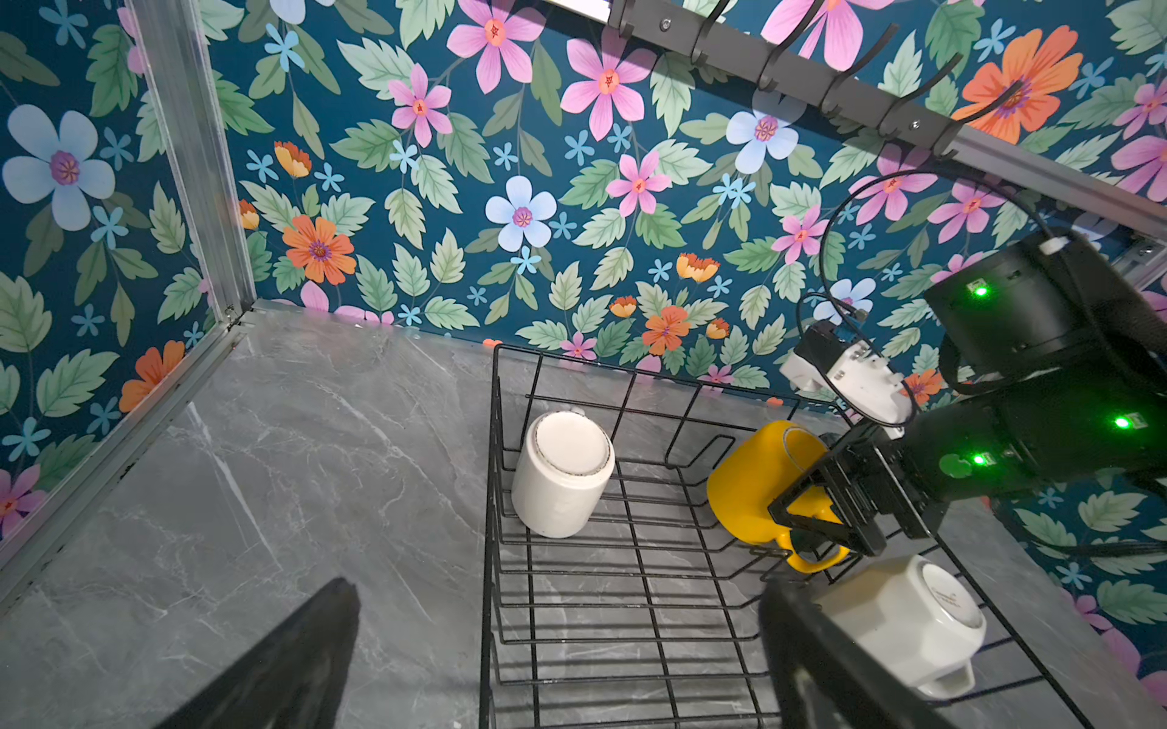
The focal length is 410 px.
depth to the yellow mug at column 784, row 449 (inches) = 14.0
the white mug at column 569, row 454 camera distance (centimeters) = 35.2
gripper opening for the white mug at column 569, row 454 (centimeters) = 7.8
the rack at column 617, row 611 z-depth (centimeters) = 37.1
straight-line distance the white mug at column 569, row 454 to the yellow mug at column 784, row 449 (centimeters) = 18.9
